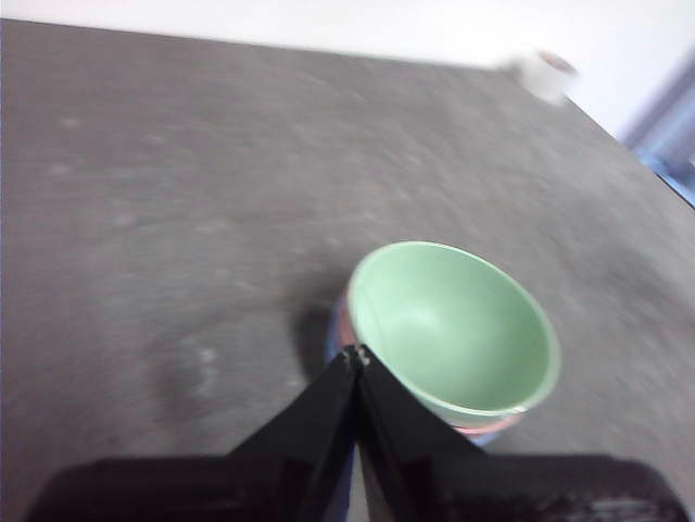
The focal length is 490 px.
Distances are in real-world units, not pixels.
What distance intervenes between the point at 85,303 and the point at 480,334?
31.5 centimetres

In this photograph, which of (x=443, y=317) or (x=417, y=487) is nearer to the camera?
(x=417, y=487)

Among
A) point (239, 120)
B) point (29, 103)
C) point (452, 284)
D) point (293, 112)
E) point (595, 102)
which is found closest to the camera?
point (452, 284)

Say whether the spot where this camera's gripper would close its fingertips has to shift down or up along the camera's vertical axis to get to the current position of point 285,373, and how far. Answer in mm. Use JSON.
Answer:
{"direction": "down", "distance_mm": 64}

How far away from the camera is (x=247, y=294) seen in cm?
44.2

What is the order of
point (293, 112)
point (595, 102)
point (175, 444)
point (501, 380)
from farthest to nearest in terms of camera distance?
point (595, 102) > point (293, 112) > point (501, 380) > point (175, 444)

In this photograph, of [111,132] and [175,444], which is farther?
[111,132]

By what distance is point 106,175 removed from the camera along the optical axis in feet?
1.581

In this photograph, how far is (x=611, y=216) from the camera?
0.773m

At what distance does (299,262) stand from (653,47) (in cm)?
115.7

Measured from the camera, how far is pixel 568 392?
19.36 inches

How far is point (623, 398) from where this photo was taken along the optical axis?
511 millimetres

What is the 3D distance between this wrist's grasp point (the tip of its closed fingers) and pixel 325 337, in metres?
0.309

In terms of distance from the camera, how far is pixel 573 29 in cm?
105.6

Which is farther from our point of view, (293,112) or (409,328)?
(293,112)

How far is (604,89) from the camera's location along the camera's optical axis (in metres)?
1.231

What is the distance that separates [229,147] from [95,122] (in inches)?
5.49

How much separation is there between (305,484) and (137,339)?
349 mm

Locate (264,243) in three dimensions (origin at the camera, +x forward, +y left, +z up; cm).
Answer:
(49.1, 9.1, 1.9)

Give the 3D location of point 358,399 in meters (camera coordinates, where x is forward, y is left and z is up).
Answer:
(0.113, -0.001, -0.031)

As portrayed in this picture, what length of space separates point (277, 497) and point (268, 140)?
591mm

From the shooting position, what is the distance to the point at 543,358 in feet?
1.144

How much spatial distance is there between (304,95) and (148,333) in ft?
1.474

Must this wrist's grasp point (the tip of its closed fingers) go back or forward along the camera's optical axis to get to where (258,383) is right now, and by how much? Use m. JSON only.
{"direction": "forward", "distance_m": 0.255}

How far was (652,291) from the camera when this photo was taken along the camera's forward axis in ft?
2.186

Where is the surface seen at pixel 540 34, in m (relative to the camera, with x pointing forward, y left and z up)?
(1.034, -0.385, 0.474)

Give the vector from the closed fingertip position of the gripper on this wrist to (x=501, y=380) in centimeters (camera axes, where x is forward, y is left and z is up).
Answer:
(24.4, -11.1, -6.3)
